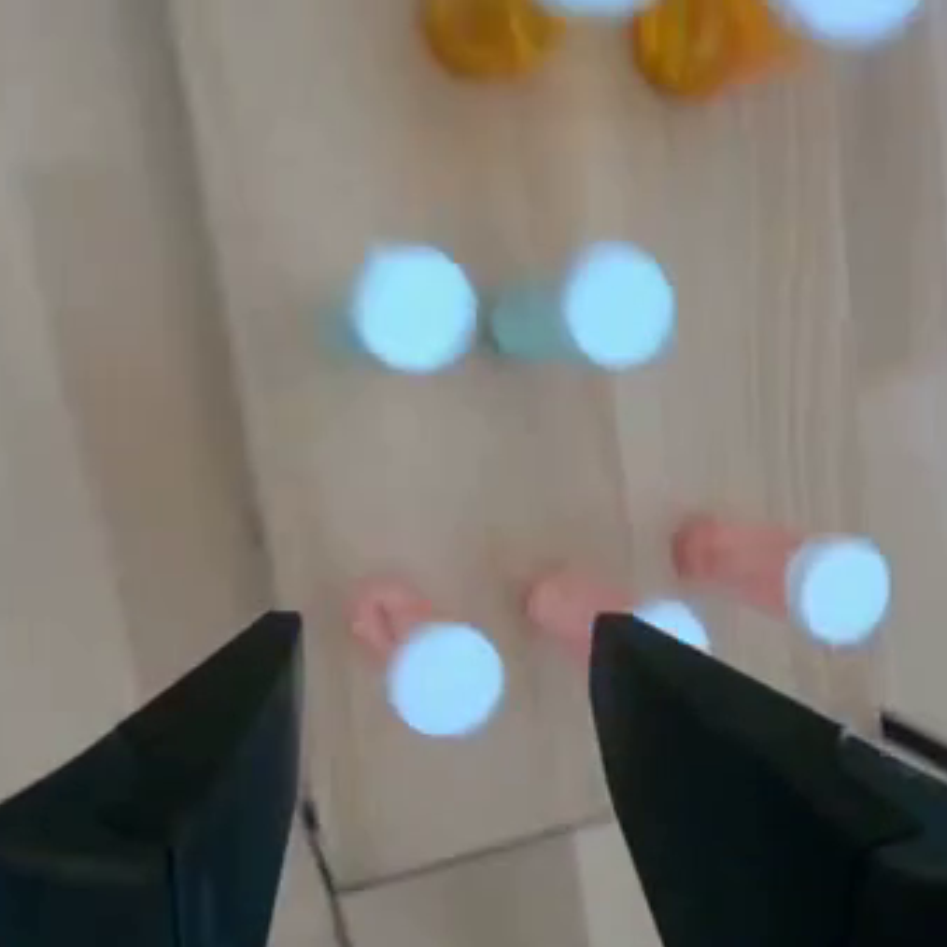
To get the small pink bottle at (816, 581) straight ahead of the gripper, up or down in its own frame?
Move the gripper down.
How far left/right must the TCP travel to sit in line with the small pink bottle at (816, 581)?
That's 10.4 centimetres to the right.
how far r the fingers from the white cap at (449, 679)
Distance is 10.4 centimetres.
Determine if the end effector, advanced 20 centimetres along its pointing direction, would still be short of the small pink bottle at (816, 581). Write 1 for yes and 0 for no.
0
